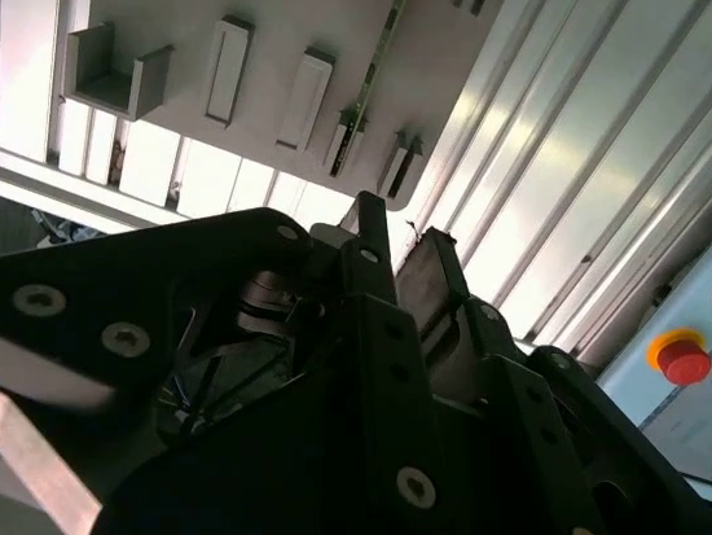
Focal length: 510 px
* **the spot at pixel <315, 443> z-depth:** 72 mm
* **3D distance between the spot at pixel <425, 464> and the spot at pixel <537, 356>:** 61 mm
* **the spot at pixel <379, 438> depth value:** 67 mm
